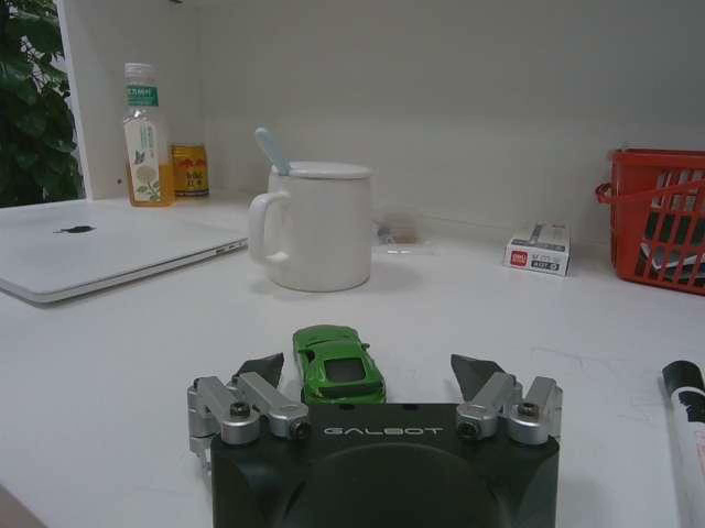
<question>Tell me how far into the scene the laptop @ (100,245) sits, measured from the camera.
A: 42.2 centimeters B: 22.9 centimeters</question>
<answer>A: 42.2 centimeters</answer>
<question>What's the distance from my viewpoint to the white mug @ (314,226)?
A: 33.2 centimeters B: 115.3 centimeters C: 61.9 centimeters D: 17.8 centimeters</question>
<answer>A: 33.2 centimeters</answer>
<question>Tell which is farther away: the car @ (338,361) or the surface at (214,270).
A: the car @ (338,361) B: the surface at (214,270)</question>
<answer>B: the surface at (214,270)</answer>
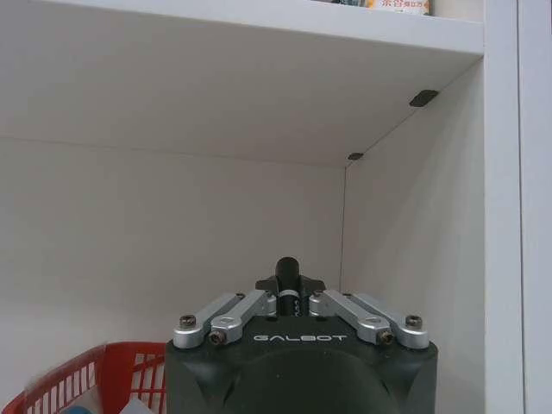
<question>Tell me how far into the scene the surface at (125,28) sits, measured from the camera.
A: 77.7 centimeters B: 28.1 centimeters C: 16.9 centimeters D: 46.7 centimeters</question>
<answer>C: 16.9 centimeters</answer>
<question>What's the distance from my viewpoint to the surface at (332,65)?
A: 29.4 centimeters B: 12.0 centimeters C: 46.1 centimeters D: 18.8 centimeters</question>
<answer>D: 18.8 centimeters</answer>
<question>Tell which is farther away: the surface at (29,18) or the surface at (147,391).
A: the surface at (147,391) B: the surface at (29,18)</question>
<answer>A: the surface at (147,391)</answer>
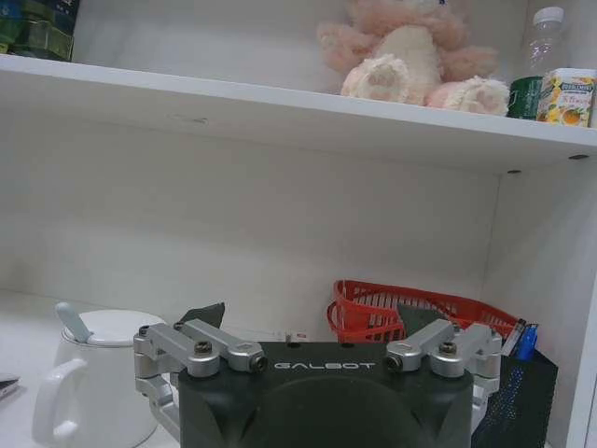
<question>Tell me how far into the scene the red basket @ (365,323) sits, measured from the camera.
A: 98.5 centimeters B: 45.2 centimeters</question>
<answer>B: 45.2 centimeters</answer>
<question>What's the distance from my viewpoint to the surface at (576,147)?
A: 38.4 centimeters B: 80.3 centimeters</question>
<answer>A: 38.4 centimeters</answer>
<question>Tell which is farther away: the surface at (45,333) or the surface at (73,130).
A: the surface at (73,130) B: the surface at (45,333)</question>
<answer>A: the surface at (73,130)</answer>
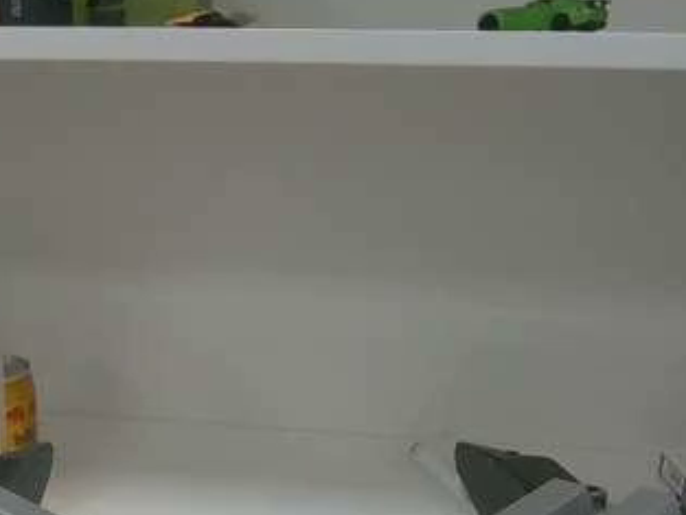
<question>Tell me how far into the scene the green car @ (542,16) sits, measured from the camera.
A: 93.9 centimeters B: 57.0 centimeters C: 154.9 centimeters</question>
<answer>B: 57.0 centimeters</answer>
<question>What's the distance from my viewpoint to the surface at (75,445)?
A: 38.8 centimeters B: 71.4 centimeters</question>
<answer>B: 71.4 centimeters</answer>
